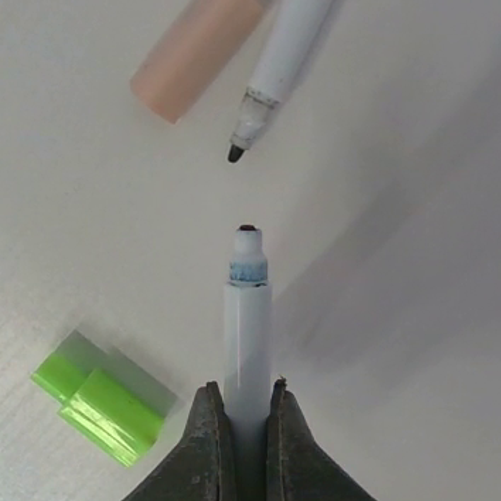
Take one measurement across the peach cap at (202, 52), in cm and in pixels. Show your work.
Physical size ≈ 1.4 cm
Edge pixels: (170, 26), (222, 69)
Apparent size = √((222 − 170)² + (69 − 26)²) = 67 px
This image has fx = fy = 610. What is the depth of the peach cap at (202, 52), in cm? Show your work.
Distance = focal length × physical size ÷ apparent size = 610 × 1.4 ÷ 67 = 12.7 cm
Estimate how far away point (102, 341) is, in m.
0.157
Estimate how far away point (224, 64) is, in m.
0.129
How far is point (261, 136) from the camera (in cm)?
13.6
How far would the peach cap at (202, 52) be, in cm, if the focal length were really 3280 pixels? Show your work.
Distance = focal length × physical size ÷ apparent size = 3280 × 1.4 ÷ 67 = 68.5 cm
